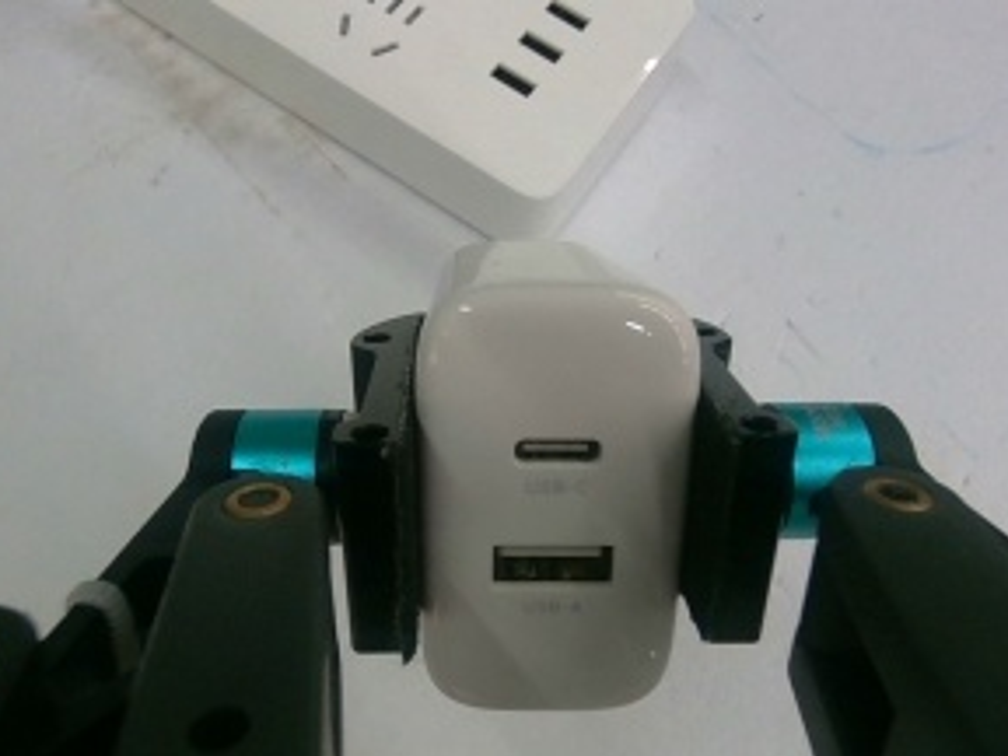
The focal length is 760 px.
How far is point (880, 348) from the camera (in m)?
0.222
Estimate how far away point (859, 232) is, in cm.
23.3
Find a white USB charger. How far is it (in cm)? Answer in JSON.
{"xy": [547, 474], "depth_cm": 9.5}
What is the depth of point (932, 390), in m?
0.219
